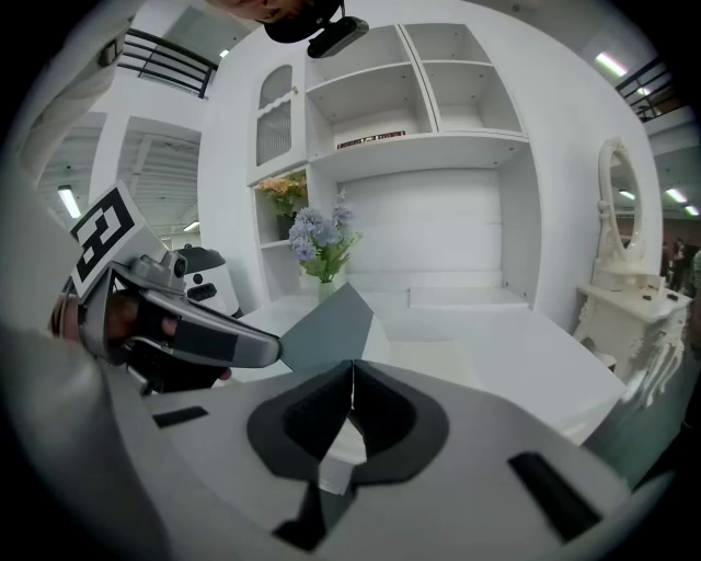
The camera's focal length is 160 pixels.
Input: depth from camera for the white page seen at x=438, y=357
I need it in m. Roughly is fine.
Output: About 0.28 m from the camera.
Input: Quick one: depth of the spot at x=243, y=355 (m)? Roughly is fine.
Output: It's 0.10 m away.
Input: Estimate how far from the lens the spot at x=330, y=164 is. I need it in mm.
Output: 512 mm or so.
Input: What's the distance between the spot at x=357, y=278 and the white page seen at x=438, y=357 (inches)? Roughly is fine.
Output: It's about 21 in.
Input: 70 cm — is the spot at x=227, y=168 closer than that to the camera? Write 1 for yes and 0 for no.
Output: 0
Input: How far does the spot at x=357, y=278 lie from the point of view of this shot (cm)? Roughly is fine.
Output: 77 cm.
